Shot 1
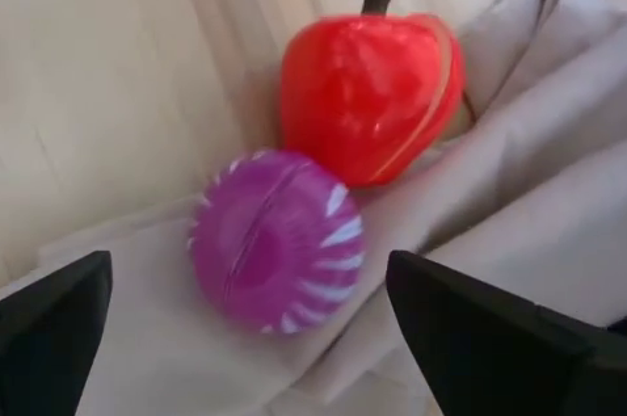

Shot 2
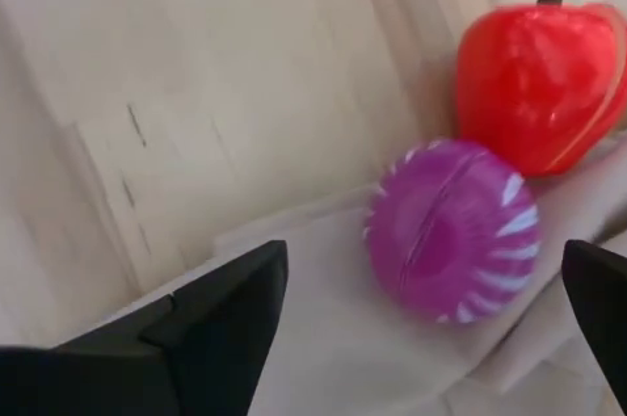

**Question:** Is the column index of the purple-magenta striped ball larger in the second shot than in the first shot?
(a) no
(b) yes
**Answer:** (b)

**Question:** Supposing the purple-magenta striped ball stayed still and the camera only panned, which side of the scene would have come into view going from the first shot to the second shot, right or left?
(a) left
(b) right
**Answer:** (a)

